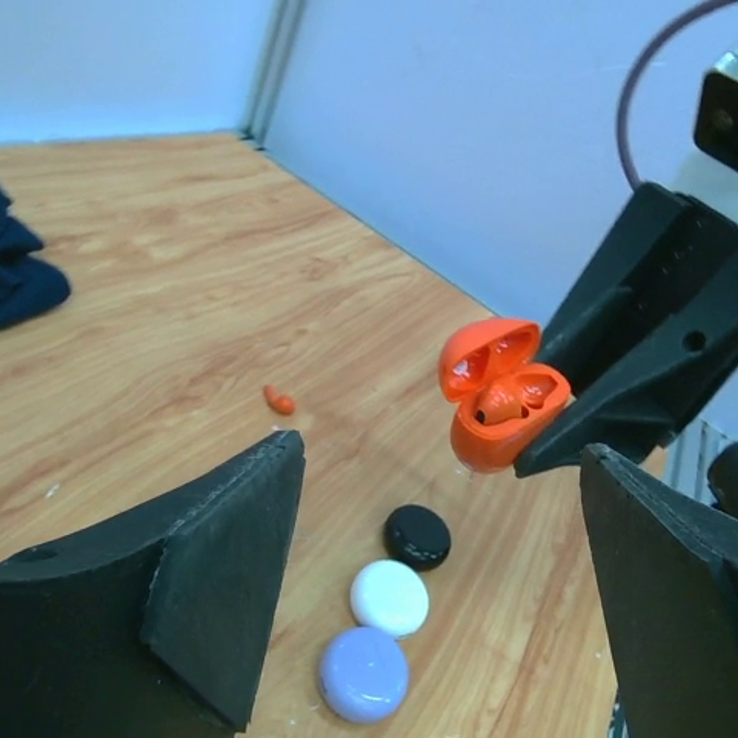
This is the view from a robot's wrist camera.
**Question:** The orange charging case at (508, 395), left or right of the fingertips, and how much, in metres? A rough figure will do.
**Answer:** Roughly 0.02 metres right.

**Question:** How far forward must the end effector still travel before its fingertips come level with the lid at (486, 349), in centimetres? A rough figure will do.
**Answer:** Around 6 centimetres forward.

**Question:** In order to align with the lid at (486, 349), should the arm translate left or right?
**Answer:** Right for the lid at (486, 349).

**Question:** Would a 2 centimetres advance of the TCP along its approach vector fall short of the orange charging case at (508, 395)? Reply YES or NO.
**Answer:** YES.

